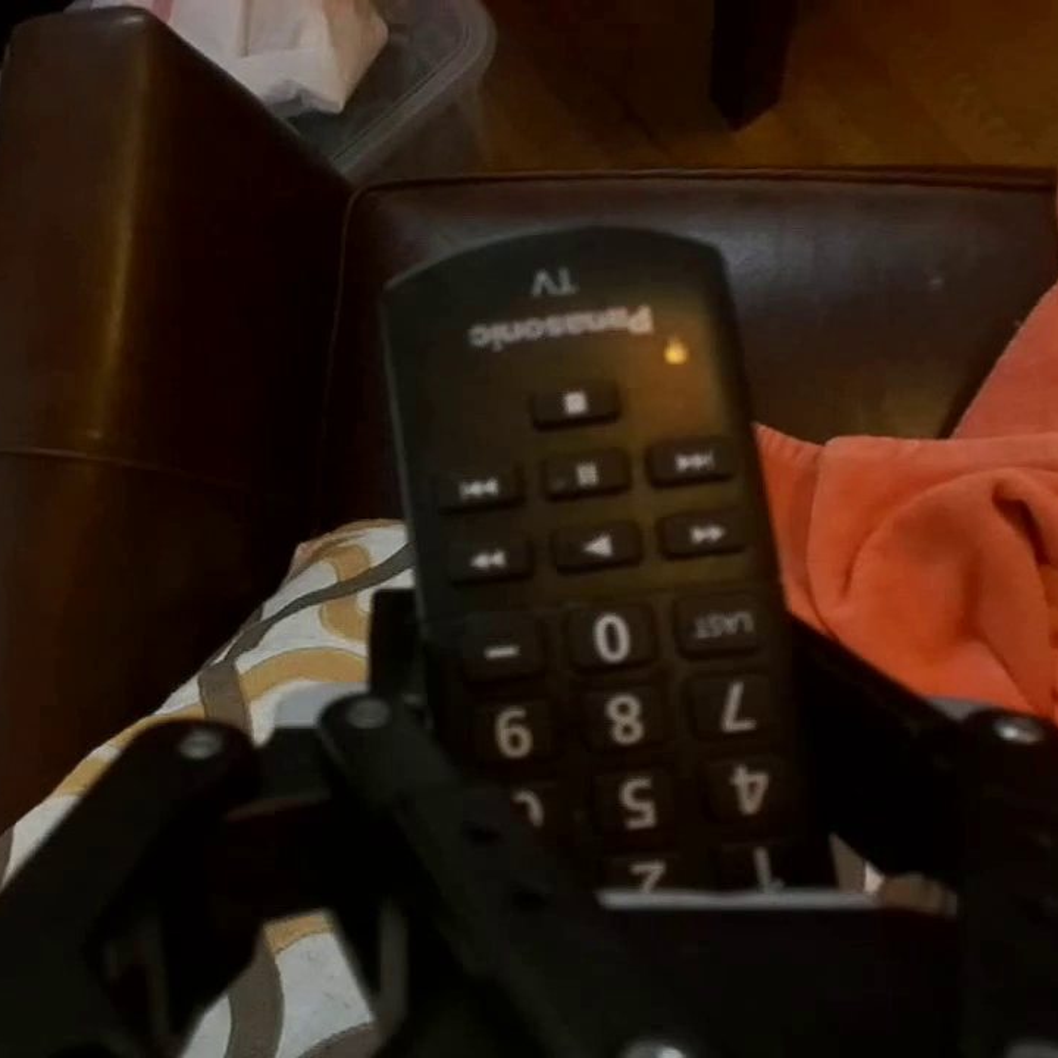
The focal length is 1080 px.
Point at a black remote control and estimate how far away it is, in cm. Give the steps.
Location: (600, 607)
Edge pixels: (418, 607), (772, 543)
Span in the image = sqrt((772 - 418)^2 + (607 - 543)^2) = 360 px
Real span: about 4.7 cm
Depth = focal length * real span / span in the image = 1080 * 4.7 / 360 = 14.1 cm
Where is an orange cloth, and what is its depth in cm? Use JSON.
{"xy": [979, 545], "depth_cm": 49.3}
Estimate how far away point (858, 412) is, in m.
0.60
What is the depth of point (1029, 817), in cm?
9.8
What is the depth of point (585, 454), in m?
0.14
